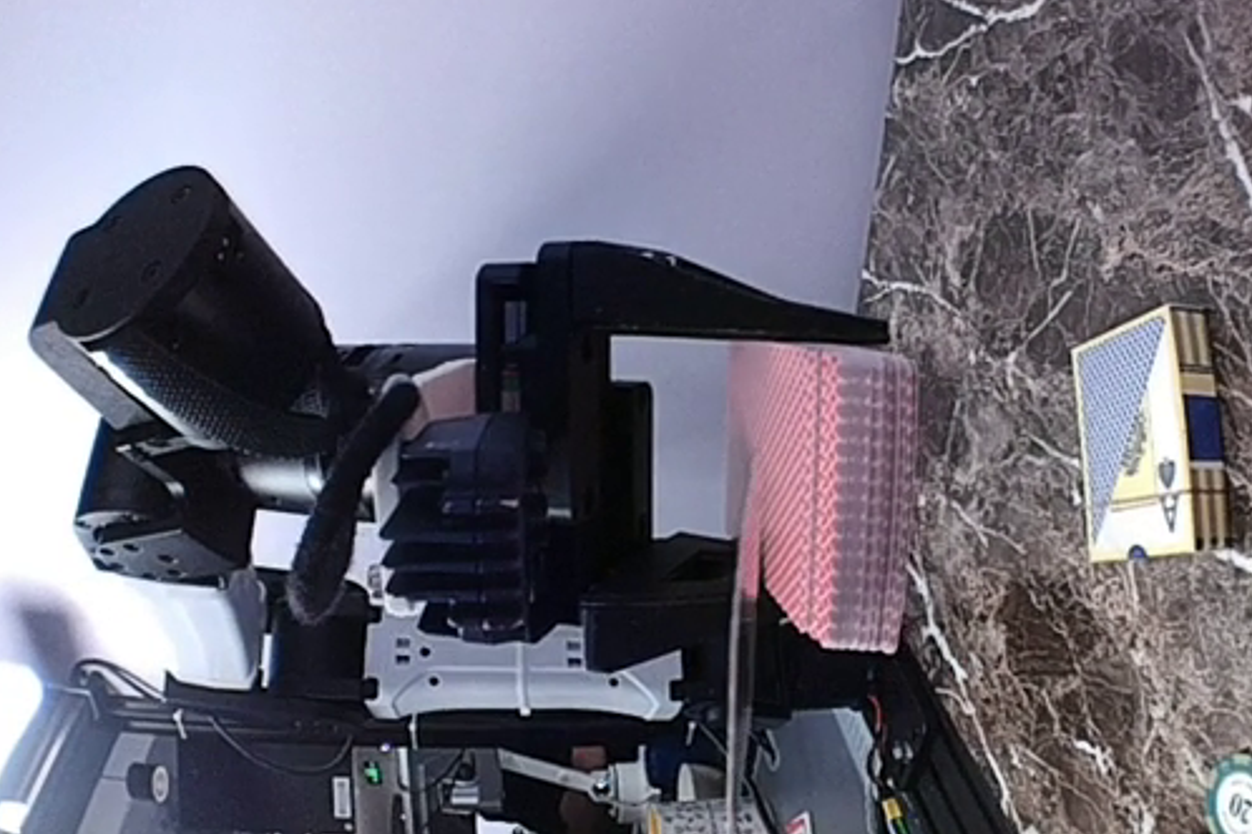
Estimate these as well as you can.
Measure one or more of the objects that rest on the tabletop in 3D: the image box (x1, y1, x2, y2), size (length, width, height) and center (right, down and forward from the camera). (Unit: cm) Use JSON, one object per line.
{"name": "playing card box", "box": [1071, 306, 1232, 563], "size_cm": [8.8, 5.8, 2.1], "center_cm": [19.8, 0.7, 28.1]}

